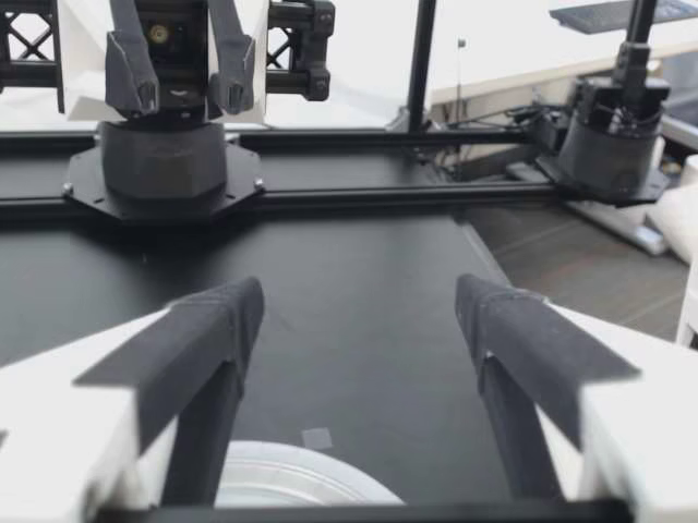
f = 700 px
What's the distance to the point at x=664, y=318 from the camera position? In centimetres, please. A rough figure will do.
Depth: 184 cm.
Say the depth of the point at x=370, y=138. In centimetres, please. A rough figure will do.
I'd say 87 cm.
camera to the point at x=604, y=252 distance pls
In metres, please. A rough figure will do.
Depth: 2.10 m.
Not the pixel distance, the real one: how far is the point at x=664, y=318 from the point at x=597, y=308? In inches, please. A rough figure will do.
Approximately 7 in.
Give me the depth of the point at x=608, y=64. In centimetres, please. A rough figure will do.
I'd estimate 127 cm.
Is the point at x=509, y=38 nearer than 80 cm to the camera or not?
No
